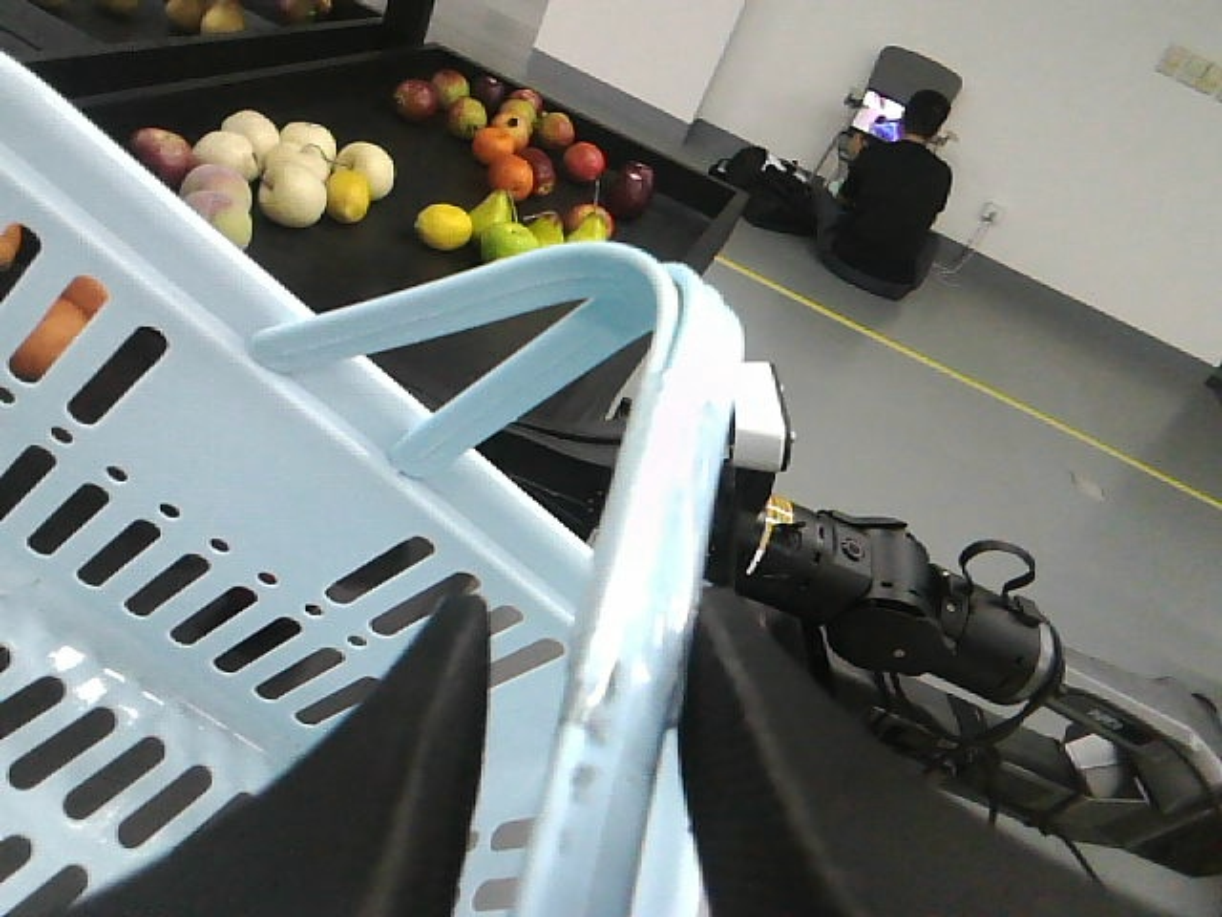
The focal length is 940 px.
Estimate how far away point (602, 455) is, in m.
0.48
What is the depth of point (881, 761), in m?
0.08
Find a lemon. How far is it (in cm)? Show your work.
Pixel: (443, 224)
Edges: (415, 226), (470, 226)
Apparent size = 470 - 415 = 55 px
Actual size: about 7.5 cm
Depth = focal length * actual size / apparent size = 940 * 7.5 / 55 = 128.2 cm
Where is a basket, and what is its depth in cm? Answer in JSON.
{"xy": [239, 516], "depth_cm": 25.3}
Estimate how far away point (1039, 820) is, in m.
0.61
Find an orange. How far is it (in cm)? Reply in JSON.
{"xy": [510, 172], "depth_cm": 153.0}
